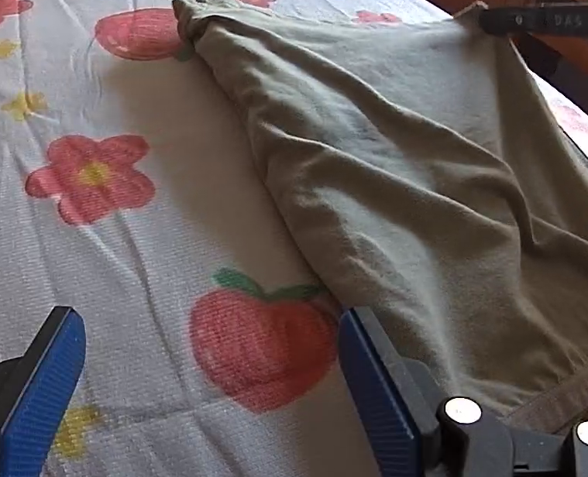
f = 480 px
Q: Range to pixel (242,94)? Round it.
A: 8 inches
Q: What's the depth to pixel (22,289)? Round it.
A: 6 inches
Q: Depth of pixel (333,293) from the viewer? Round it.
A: 6 inches
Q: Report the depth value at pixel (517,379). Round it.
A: 6 inches
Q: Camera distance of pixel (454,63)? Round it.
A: 11 inches
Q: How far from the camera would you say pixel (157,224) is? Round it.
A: 7 inches
